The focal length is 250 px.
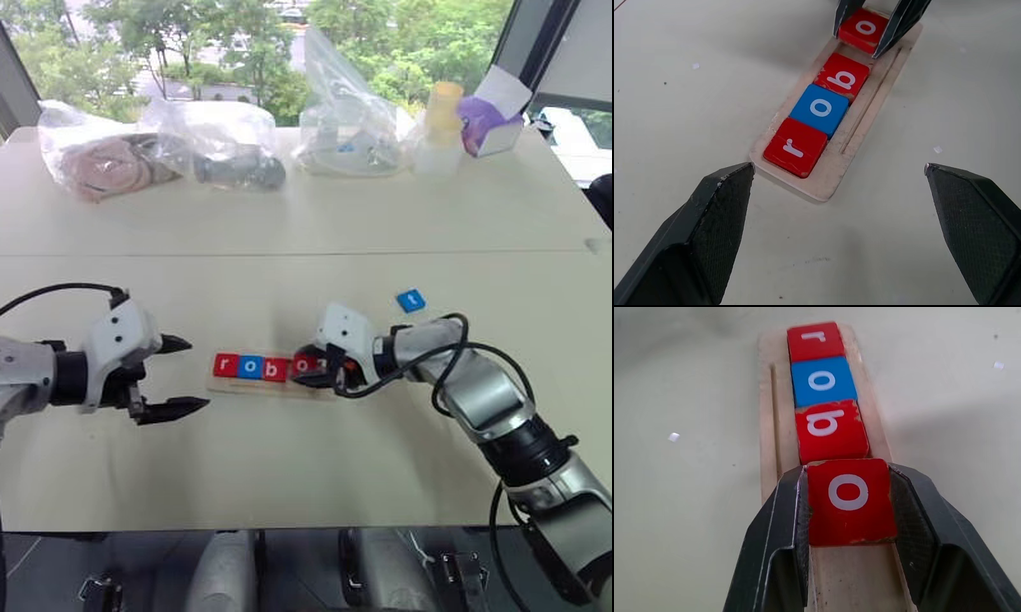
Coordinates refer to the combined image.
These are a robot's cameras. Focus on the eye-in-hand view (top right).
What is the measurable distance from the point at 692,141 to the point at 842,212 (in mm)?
107

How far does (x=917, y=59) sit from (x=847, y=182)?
11.3 centimetres

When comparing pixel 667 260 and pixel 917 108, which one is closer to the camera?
pixel 667 260

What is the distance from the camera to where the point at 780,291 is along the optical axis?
13.1 centimetres

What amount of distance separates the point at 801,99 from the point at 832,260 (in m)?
0.10

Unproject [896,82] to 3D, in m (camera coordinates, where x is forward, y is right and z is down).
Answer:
(0.182, 0.058, -0.051)

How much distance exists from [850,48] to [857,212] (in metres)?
0.12

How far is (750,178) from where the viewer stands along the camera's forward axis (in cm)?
9.8

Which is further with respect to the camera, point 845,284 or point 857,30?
point 857,30

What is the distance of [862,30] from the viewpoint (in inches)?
7.10

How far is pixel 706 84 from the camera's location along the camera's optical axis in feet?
0.60

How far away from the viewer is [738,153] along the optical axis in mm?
162

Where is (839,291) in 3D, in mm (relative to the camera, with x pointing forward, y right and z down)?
(132, 12, 73)

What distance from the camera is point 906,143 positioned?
0.536 feet

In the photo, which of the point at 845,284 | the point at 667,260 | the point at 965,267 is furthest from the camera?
the point at 845,284

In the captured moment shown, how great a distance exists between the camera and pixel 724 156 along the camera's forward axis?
0.16 m

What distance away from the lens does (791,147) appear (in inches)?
6.11
